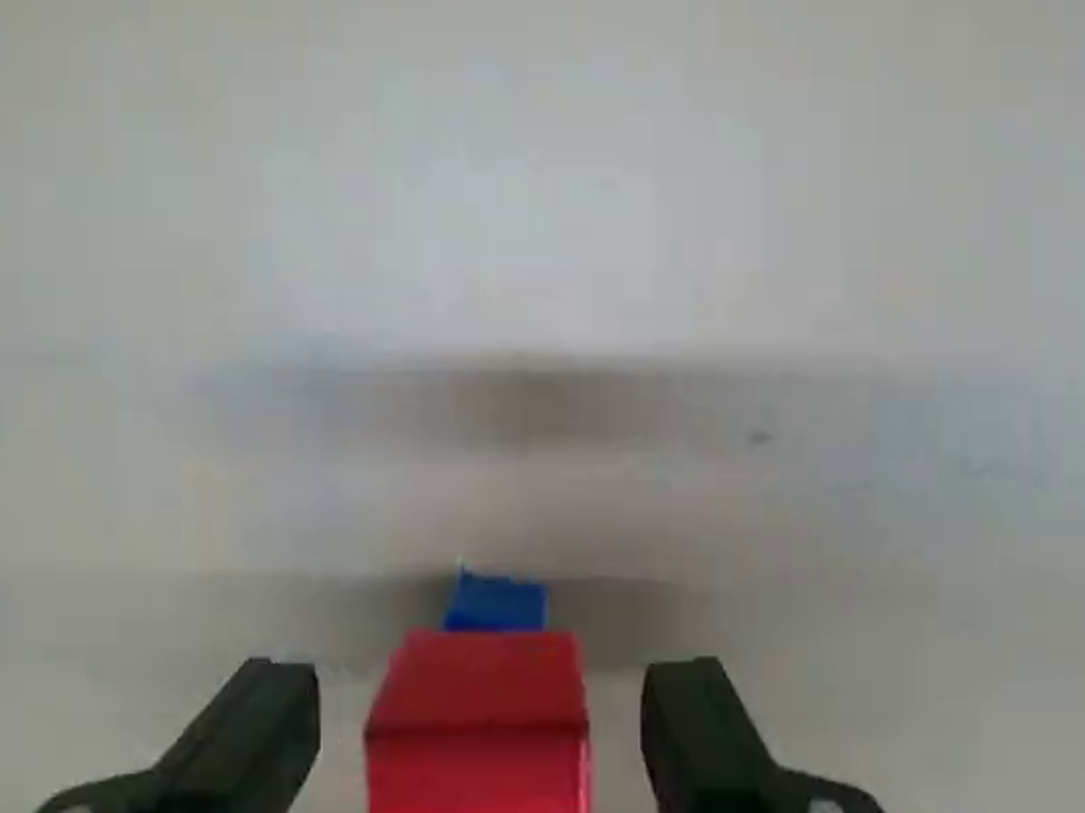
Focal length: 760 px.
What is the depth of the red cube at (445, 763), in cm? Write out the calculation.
Real size: about 4.7 cm
Edges: (365, 763), (589, 763)
Size in the image = 589 - 365 = 224 px
Distance = focal length * real size / size in the image = 760 * 4.7 / 224 = 15.9 cm
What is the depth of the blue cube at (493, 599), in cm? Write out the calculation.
Real size: about 3.3 cm
Edges: (449, 599), (548, 599)
Size in the image = 548 - 449 = 99 px
Distance = focal length * real size / size in the image = 760 * 3.3 / 99 = 25.3 cm
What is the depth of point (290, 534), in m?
0.27
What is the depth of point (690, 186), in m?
0.25
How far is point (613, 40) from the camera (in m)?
0.24
